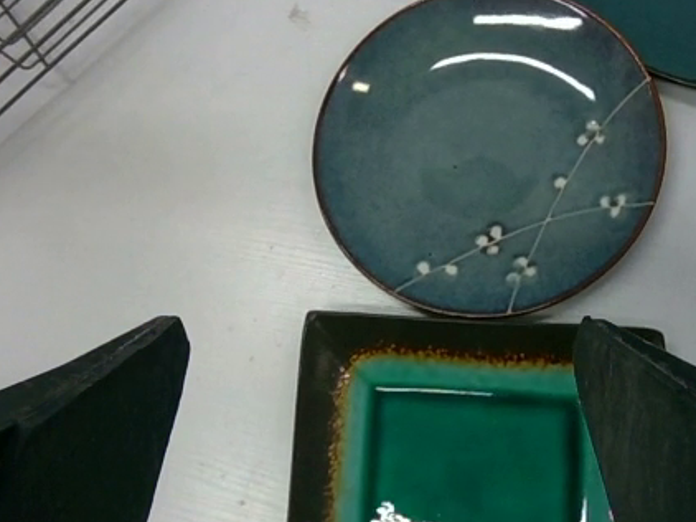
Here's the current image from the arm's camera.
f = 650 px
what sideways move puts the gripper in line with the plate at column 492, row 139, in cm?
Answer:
7.2 cm right.
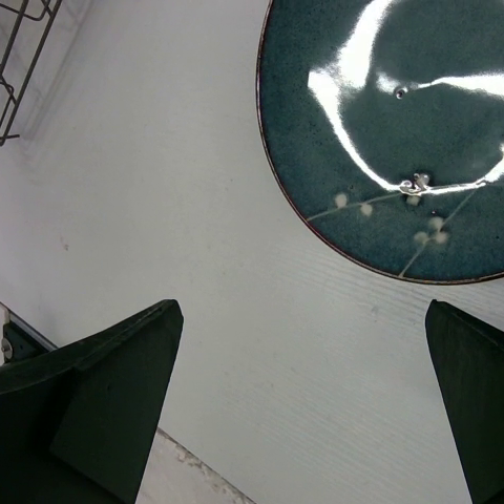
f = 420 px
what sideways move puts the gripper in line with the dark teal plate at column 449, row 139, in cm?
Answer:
7.8 cm right.
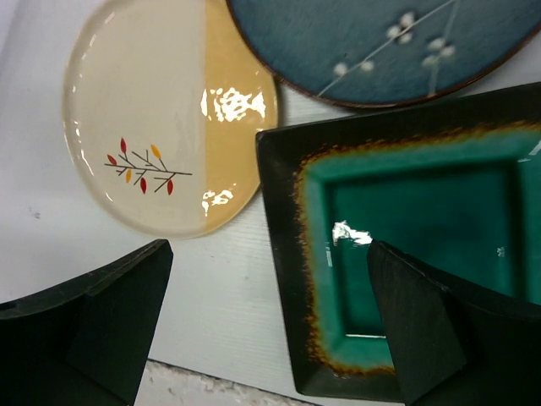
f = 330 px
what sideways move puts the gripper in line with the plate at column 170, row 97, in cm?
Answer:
8.3 cm left.
